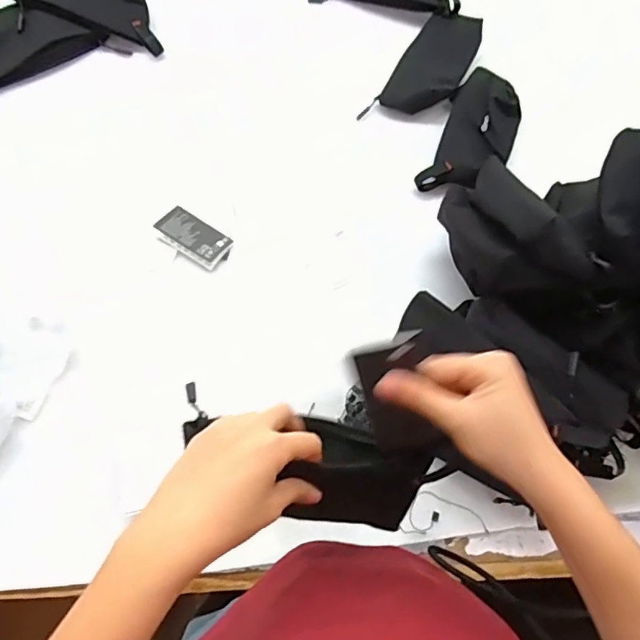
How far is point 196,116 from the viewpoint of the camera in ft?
2.469

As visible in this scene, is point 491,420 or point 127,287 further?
point 127,287

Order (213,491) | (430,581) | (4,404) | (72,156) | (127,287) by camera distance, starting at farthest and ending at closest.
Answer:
(72,156) → (127,287) → (4,404) → (430,581) → (213,491)

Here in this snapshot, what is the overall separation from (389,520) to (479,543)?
0.711 ft

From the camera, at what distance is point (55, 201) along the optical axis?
68.2 centimetres

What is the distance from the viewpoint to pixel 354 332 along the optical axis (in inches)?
26.77

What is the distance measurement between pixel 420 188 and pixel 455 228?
156 millimetres

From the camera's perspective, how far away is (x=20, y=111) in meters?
0.746

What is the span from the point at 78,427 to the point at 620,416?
587 millimetres

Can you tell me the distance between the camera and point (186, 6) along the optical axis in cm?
80.7

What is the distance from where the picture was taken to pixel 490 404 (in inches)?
13.24

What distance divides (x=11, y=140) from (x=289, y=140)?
0.373 m

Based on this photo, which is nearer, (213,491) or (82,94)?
(213,491)

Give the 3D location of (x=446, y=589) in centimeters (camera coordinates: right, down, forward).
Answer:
(9.4, 19.9, 38.0)

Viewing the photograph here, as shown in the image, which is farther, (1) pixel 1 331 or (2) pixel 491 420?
(1) pixel 1 331

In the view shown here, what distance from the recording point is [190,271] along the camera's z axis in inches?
26.28

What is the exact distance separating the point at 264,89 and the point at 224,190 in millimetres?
177

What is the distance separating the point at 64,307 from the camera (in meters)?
0.632

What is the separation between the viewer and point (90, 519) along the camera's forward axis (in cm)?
61.8

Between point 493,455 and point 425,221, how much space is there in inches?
16.03

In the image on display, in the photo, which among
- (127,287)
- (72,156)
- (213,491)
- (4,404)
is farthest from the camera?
(72,156)

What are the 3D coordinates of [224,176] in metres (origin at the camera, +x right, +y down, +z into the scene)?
(-0.128, -0.194, 0.718)

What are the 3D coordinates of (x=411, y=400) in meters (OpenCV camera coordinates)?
(0.061, 0.054, 0.348)
